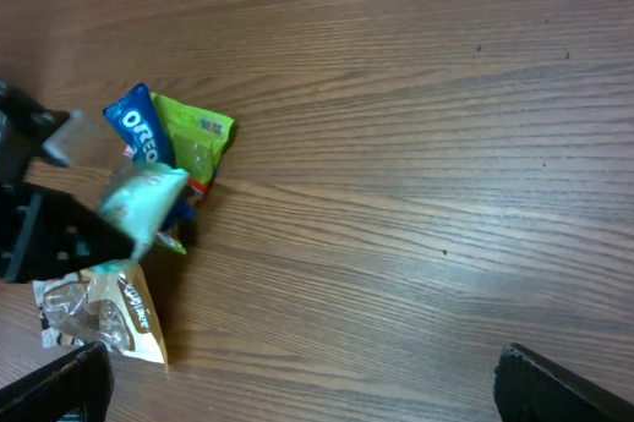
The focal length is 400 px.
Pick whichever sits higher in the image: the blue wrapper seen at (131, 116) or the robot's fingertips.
In the image, the blue wrapper seen at (131, 116) appears higher than the robot's fingertips.
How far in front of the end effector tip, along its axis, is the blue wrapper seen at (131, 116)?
35.9 cm more.
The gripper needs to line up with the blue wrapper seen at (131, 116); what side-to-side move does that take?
My estimate is 18.5 cm to the left.
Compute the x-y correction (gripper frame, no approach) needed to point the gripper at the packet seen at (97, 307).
It's 22.6 cm to the left and 19.8 cm down.
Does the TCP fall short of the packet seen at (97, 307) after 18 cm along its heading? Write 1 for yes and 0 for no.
1
